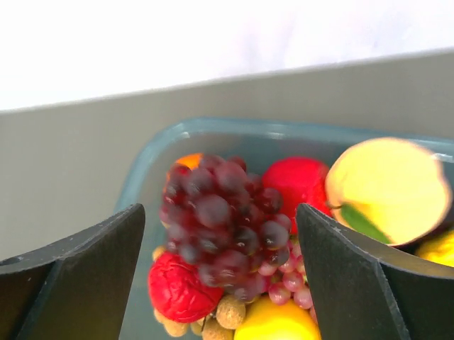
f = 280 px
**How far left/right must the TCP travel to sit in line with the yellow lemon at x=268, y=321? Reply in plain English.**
37mm right or so.

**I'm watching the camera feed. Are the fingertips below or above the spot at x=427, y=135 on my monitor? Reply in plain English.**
The fingertips appear below the spot at x=427, y=135 in the image.

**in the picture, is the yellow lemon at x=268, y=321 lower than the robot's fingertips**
Yes.

